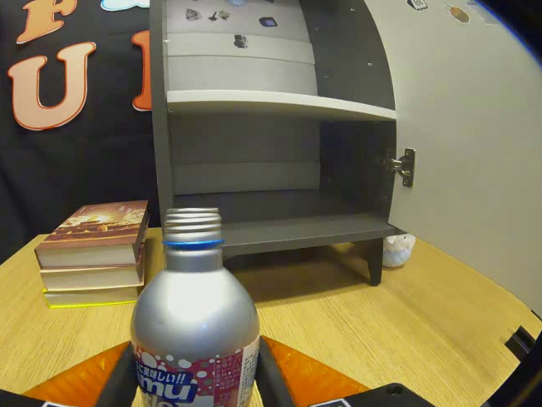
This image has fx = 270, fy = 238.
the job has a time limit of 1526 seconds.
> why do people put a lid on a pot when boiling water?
a lid traps heat so the water boils faster.
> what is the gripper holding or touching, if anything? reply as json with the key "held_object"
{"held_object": "silver metal bottle"}
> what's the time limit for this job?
1526 seconds
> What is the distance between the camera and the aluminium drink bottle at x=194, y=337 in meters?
Around 0.087 meters.
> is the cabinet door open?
yes, the door is swung open to the right.
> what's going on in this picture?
a silver bottle is at the gripper in front of an open dark grey cabinet on a wooden table, with a stack of books to the left.
